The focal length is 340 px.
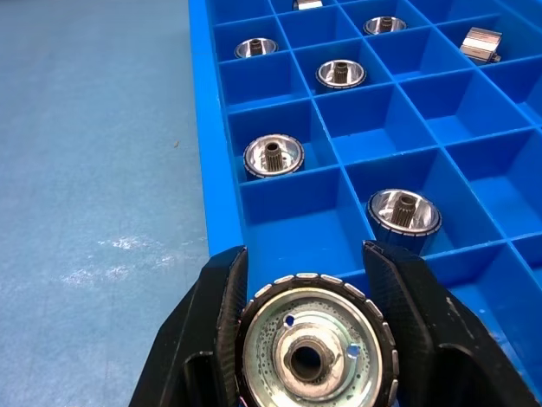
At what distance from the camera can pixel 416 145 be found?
0.19 meters

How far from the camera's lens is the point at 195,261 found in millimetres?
192

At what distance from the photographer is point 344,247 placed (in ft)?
0.59

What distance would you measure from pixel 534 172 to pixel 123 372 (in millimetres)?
231

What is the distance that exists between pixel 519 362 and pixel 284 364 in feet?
0.40

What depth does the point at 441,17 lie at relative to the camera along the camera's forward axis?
0.972 ft

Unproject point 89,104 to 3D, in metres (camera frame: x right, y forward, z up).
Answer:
(-0.153, 0.286, 0.084)

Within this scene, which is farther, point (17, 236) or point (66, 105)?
point (66, 105)

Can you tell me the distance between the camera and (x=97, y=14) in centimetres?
38.6

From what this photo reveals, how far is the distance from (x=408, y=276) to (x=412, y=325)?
0.48 inches

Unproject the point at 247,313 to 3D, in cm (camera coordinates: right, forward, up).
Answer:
(-0.6, 8.5, -2.7)

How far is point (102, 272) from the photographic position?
192 mm

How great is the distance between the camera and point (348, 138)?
23.0cm

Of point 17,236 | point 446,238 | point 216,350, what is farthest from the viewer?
point 17,236

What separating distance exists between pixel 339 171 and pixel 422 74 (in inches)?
5.99

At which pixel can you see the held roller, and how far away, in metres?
[317,345], 0.078 metres

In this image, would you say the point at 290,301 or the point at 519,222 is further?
the point at 519,222

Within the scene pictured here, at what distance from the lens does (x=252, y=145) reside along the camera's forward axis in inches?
7.73
